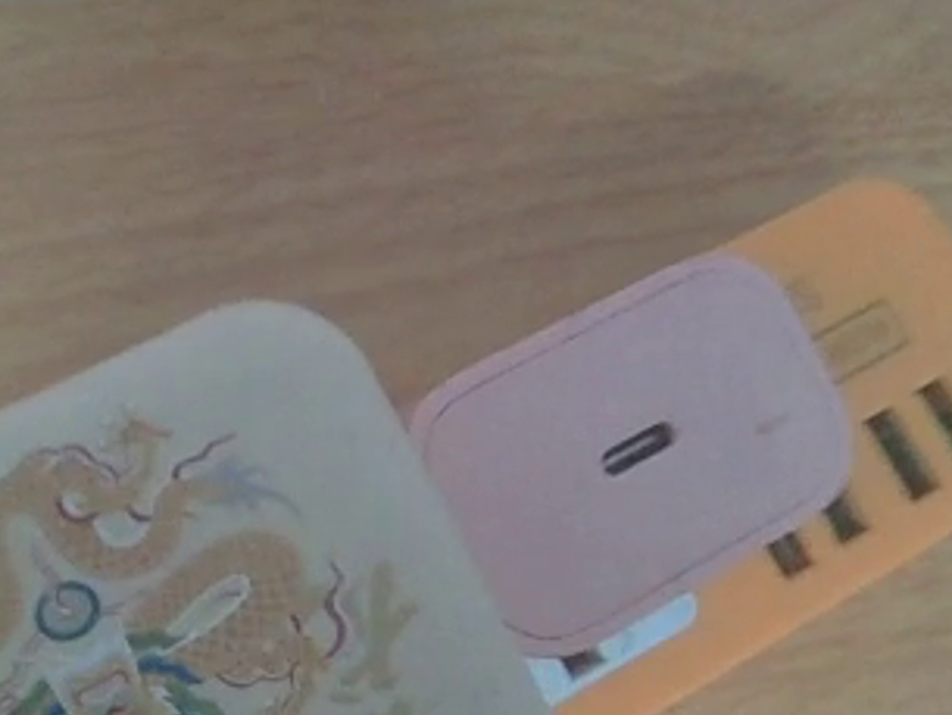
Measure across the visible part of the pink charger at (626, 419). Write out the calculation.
Real size ≈ 2.7 cm
Opposite edges: (574, 317), (707, 575)
Size in the image = √((707 − 574)² + (575 − 317)²) = 290 px
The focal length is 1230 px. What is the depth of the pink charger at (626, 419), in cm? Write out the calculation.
Depth = focal length × real size ÷ size in the image = 1230 × 2.7 ÷ 290 = 11.5 cm
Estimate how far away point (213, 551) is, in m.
0.089
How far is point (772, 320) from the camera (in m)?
0.119
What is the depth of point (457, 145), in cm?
20.0
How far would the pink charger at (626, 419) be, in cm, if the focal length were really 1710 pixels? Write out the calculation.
Depth = focal length × real size ÷ size in the image = 1710 × 2.7 ÷ 290 = 15.9 cm
